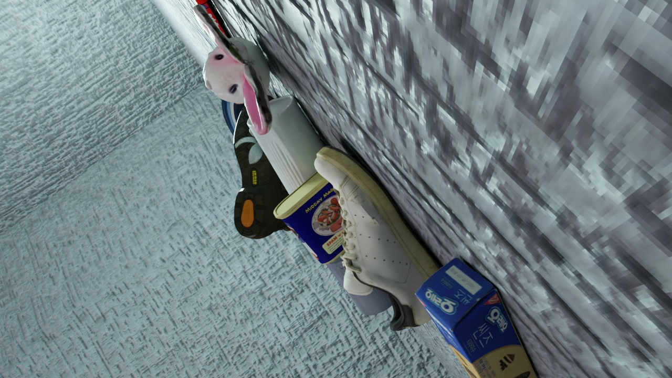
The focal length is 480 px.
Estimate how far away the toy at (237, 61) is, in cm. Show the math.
Opposite edges: (196, 5), (266, 133)
Real span across the view: about 18.7 cm
Span in pixels = sqrt((266 - 196)^2 + (133 - 5)^2) = 146 px
Distance = focal length * real span / span in pixels = 480 * 18.7 / 146 = 61.5 cm
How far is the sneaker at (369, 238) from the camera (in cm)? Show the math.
Opposite edges: (315, 161), (430, 319)
Real span across the view: about 23.0 cm
Span in pixels = sqrt((430 - 315)^2 + (319 - 161)^2) = 195 px
Distance = focal length * real span / span in pixels = 480 * 23.0 / 195 = 56.6 cm
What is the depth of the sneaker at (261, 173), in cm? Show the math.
Opposite edges: (245, 108), (245, 237)
Real span across the view: about 21.8 cm
Span in pixels = 237 - 108 = 129 px
Distance = focal length * real span / span in pixels = 480 * 21.8 / 129 = 81.1 cm
